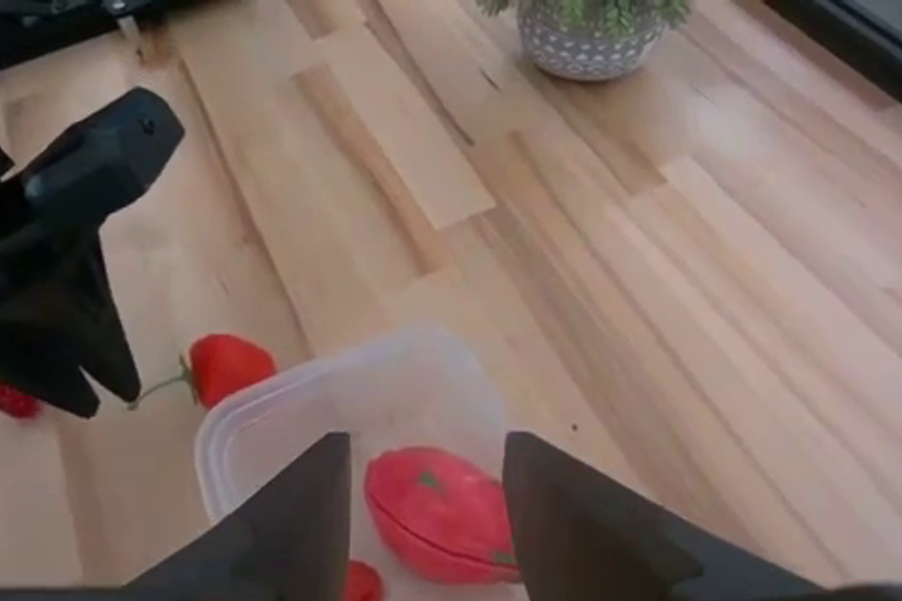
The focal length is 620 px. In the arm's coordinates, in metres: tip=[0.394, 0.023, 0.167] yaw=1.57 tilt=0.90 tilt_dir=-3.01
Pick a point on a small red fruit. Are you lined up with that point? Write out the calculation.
Small red fruit: pixel (233, 362)
Going straight down, the gripper lands at: (465, 589)
Error right in the image ≈ -0.106 m
Error up in the image ≈ 0.107 m
Image right, in the arm's axes = (cos(yaw), sin(yaw)) = (cos(1.57), sin(1.57)) = (0.001, 1.000)
Image up, in the arm's axes = (-sin(yaw), cos(yaw)) = (-1.000, 0.001)
Move = error right · image right + error up · image up = -0.106 · (0.001, 1.000) + 0.107 · (-1.000, 0.001) = (-0.107, -0.106) m
Target = tip + move = (0.394, 0.023) + (-0.107, -0.106) = (0.287, -0.083) m
Length of the move = √((-0.107)² + (-0.106)²) = 0.151 m
Lined up (within 0.02 m)? 0.151 ≥ 0.02, so no
